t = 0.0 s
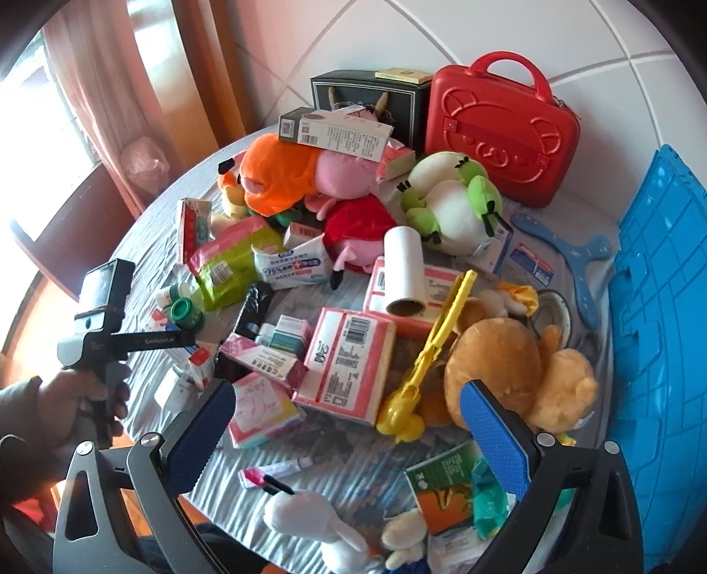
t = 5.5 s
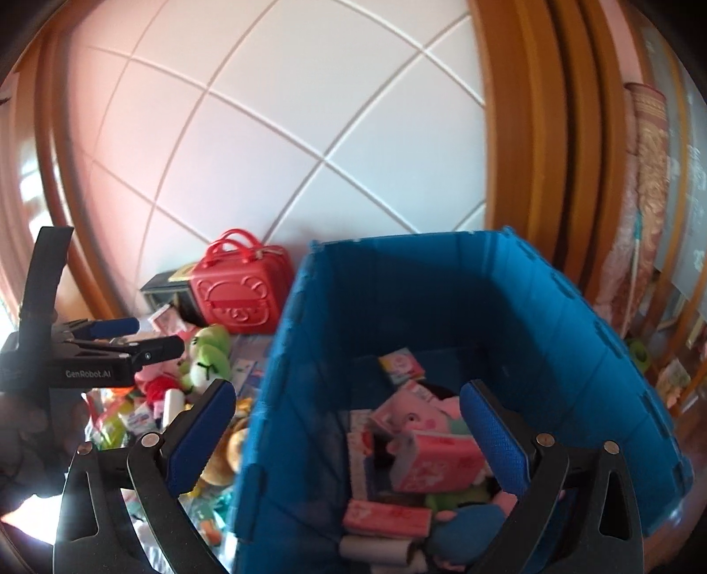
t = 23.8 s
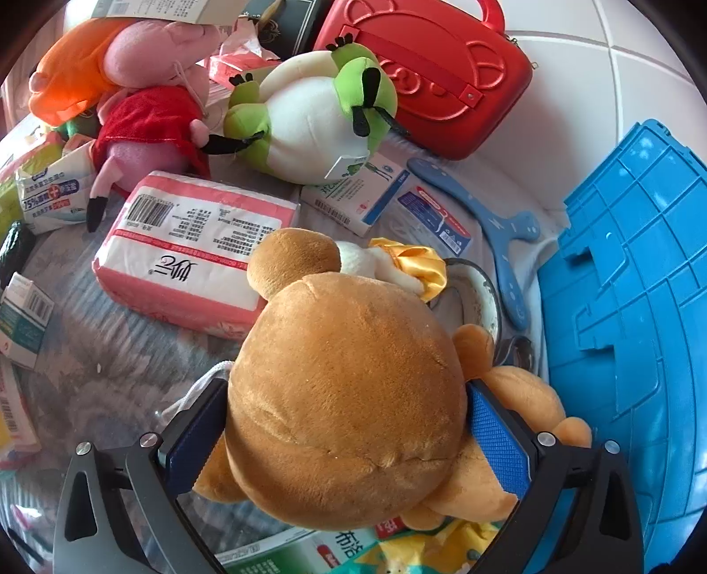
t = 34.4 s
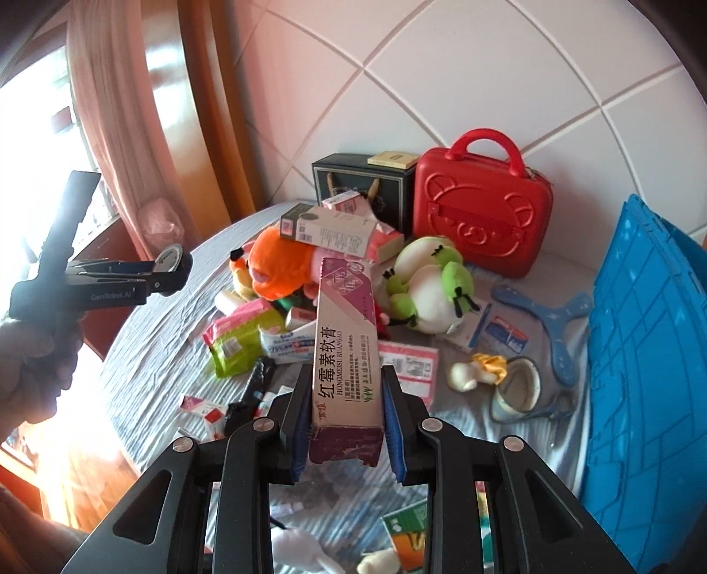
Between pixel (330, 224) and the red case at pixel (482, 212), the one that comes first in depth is pixel (330, 224).
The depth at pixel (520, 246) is 476 millimeters.
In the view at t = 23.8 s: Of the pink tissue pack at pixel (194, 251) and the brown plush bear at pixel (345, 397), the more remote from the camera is the pink tissue pack.
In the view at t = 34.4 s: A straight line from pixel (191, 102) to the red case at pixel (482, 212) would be 954 millimeters long.
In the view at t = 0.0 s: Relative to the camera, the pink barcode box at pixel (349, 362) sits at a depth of 276 millimeters.
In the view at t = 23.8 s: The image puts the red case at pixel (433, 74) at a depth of 267 millimeters.
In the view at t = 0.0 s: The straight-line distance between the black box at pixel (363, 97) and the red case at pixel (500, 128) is 303 millimeters.
